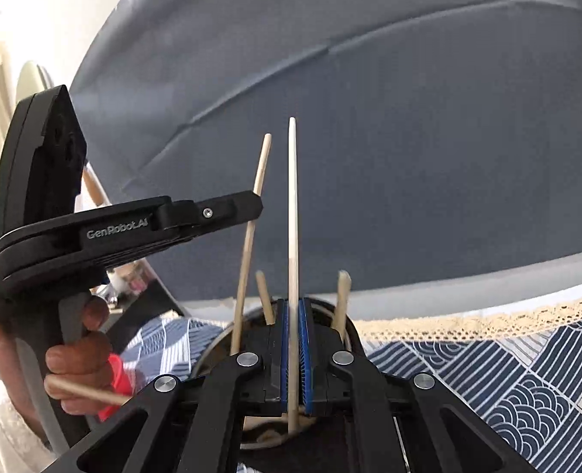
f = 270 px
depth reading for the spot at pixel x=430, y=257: 11.8 inches
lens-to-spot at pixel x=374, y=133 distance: 9.7 inches
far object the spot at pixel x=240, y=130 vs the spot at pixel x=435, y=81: the spot at pixel x=240, y=130
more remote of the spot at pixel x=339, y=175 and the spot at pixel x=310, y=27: the spot at pixel x=339, y=175
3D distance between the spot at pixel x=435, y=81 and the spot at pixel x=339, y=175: 5.9 inches
